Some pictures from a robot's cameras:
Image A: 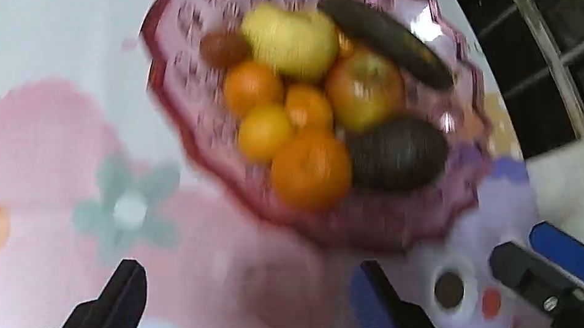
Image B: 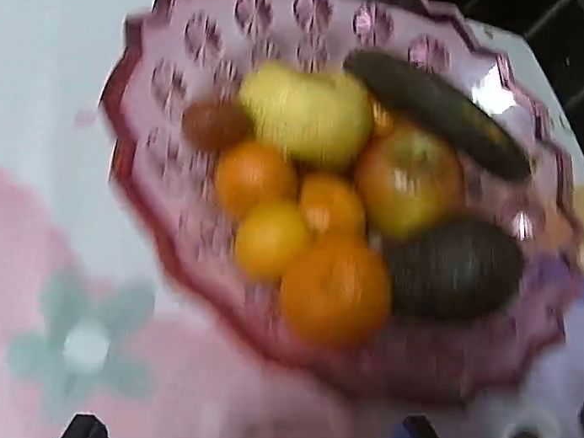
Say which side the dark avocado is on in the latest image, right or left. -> right
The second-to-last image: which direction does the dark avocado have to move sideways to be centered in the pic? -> left
